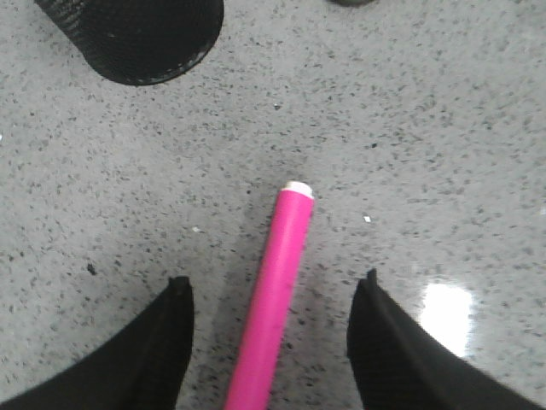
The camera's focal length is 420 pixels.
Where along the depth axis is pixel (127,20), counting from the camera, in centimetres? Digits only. 18.3
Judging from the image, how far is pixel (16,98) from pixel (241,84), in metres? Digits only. 0.123
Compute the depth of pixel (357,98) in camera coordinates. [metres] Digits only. 0.203
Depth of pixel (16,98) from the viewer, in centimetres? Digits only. 22.9
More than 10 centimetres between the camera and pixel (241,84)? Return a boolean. true
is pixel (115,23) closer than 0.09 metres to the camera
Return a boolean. false
